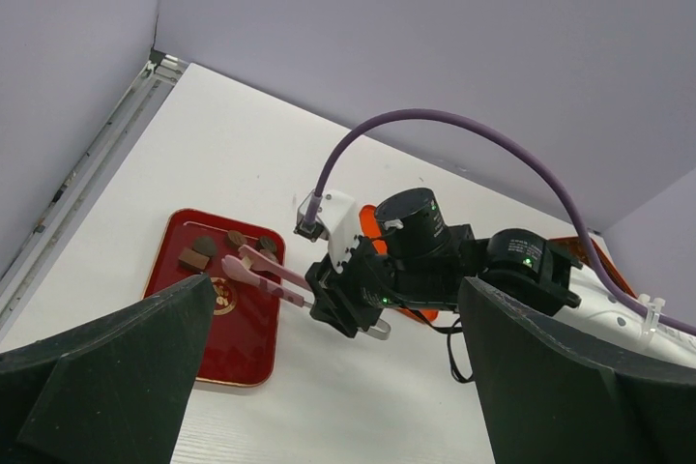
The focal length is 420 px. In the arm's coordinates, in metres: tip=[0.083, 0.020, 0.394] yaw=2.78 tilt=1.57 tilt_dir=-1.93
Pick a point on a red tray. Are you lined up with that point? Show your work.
Red tray: pixel (238, 355)
Spot straight below the gripper: below the picture
Offset right in the picture: about 0.022 m
Offset up in the picture: about 0.131 m
Picture right, in the arm's axes = (cos(yaw), sin(yaw)) = (cos(2.78), sin(2.78)) = (-0.935, 0.354)
Picture up, in the arm's axes = (-sin(yaw), cos(yaw)) = (-0.354, -0.935)
Move = offset right * picture right + offset up * picture up = 0.022 * (-0.935, 0.354) + 0.131 * (-0.354, -0.935) = (-0.067, -0.115) m
Goal = tip + move = (0.083, 0.020) + (-0.067, -0.115) = (0.016, -0.095) m
Distance to move = sqrt((-0.067)^2 + (-0.115)^2) = 0.133 m
Lined up (within 0.02 m)? 0.133 >= 0.02, so no
